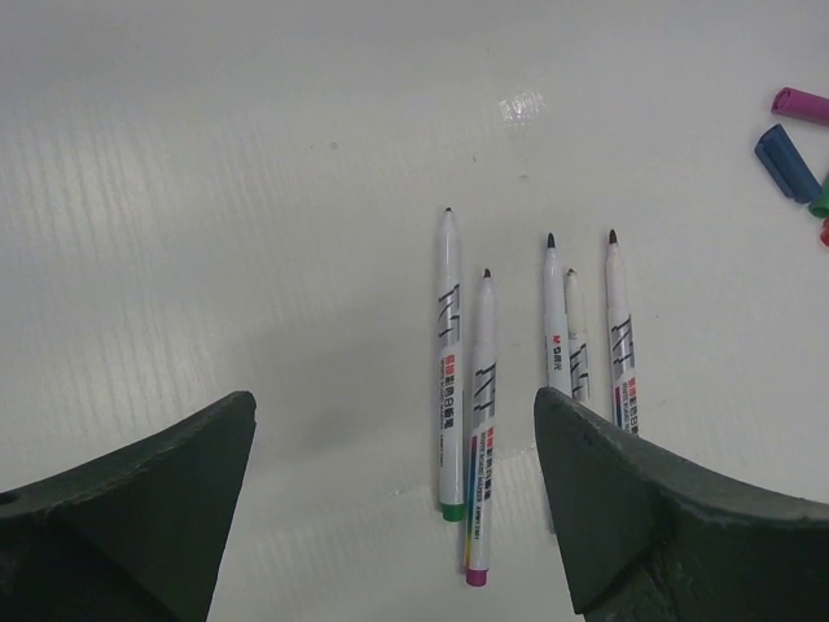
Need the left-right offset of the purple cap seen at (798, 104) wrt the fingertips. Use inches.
Close to 7.8 inches to the right.
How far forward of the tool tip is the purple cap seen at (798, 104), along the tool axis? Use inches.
It's 6.4 inches.
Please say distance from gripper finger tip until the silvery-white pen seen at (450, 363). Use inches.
Distance is 2.6 inches.
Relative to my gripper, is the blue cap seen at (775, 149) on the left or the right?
The blue cap seen at (775, 149)? right.
